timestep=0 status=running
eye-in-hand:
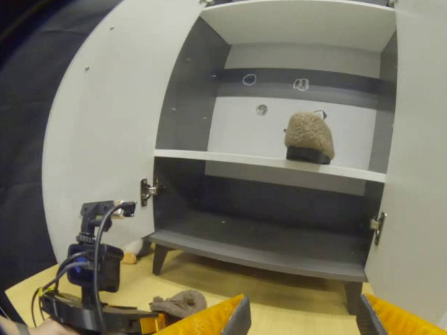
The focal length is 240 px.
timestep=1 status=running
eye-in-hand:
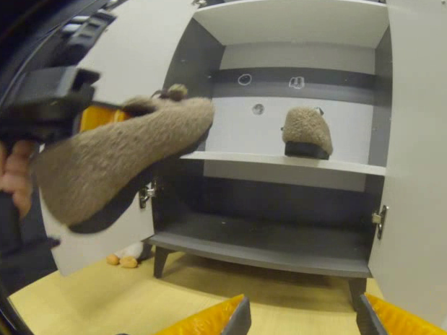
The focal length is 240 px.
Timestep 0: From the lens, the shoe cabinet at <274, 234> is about 50 cm away.
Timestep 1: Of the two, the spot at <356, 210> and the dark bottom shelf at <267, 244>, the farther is the spot at <356, 210>.
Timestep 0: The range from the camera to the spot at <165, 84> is 48 cm.
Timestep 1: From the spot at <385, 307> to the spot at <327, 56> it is 72 cm.
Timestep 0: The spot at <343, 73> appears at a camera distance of 56 cm.
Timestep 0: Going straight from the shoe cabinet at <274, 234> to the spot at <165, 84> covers 46 cm.
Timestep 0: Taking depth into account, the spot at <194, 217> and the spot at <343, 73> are 62 cm apart.
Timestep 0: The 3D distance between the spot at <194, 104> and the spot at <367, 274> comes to 60 cm.
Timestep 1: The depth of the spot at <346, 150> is 56 cm.
